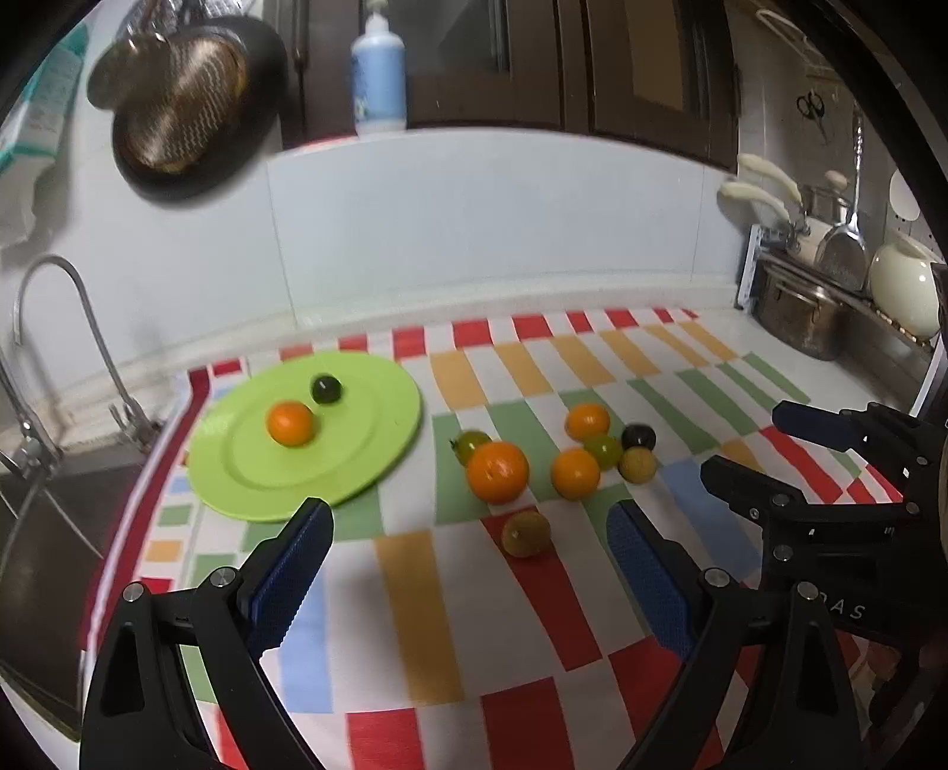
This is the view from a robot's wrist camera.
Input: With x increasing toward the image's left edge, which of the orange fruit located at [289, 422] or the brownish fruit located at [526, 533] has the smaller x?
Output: The brownish fruit
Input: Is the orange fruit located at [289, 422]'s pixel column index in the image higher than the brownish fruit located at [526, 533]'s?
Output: No
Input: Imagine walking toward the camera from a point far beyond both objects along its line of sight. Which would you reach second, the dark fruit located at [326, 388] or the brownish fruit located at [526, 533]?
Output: The brownish fruit
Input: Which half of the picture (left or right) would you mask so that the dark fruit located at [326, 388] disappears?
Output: Left
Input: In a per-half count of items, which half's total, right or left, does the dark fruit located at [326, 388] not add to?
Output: Right
